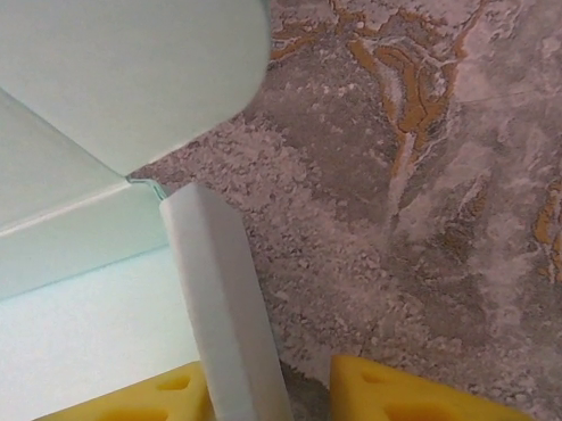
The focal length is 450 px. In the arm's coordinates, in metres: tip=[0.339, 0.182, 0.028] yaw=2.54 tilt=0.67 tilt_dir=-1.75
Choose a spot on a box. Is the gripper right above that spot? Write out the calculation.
Box: pixel (32, 320)
Where the gripper would land: (277, 380)
Offset right in the image ≈ -0.078 m
Offset up in the image ≈ 0.011 m
Image right, in the arm's axes = (cos(yaw), sin(yaw)) = (cos(2.54), sin(2.54)) = (-0.824, 0.566)
Image up, in the arm's axes = (-sin(yaw), cos(yaw)) = (-0.566, -0.824)
Move = offset right * image right + offset up * image up = -0.078 * (-0.824, 0.566) + 0.011 * (-0.566, -0.824) = (0.058, -0.053) m
Goal = tip + move = (0.339, 0.182) + (0.058, -0.053) = (0.397, 0.129) m
Distance to move = sqrt(0.058^2 + (-0.053)^2) = 0.079 m
Lined up (within 0.02 m)? 0.079 >= 0.02, so no
